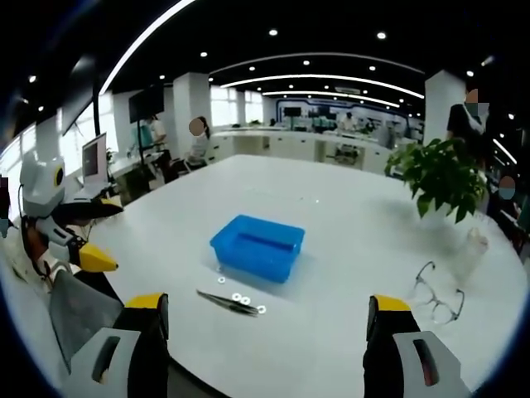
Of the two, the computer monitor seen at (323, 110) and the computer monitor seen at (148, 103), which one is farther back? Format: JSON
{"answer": "computer monitor seen at (323, 110)"}
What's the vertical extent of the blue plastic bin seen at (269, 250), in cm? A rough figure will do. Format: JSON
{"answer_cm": 5}
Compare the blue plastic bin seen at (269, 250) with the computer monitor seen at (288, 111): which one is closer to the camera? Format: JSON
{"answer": "blue plastic bin"}
